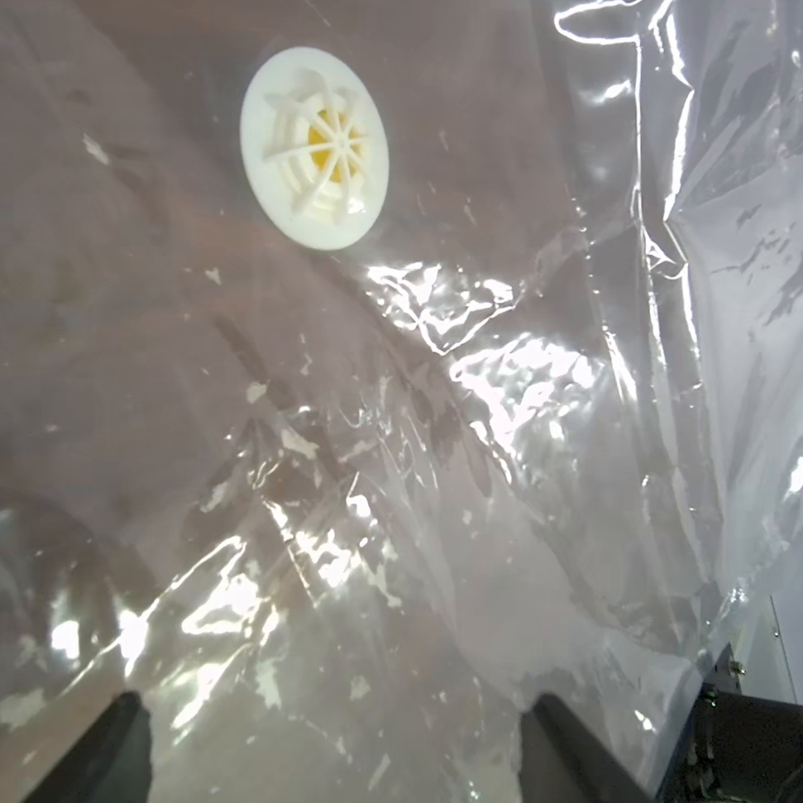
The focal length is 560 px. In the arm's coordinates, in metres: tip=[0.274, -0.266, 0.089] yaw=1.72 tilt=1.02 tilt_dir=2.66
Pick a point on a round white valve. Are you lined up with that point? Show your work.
Round white valve: pixel (317, 164)
Going straight down, the gripper lands at: (144, 627)
Offset right in the image: about 0.028 m
Offset up in the image: about 0.125 m
Image right, in the arm's axes = (cos(yaw), sin(yaw)) = (cos(1.72), sin(1.72)) = (-0.149, 0.989)
Image up, in the arm's axes = (-sin(yaw), cos(yaw)) = (-0.989, -0.149)
Move = offset right * image right + offset up * image up = 0.028 * (-0.149, 0.989) + 0.125 * (-0.989, -0.149) = (-0.128, 0.009) m
Target = tip + move = (0.274, -0.266) + (-0.128, 0.009) = (0.146, -0.257) m
Length of the move = sqrt((-0.128)^2 + 0.009^2) = 0.128 m
Lined up (within 0.02 m)? 0.128 >= 0.02, so no
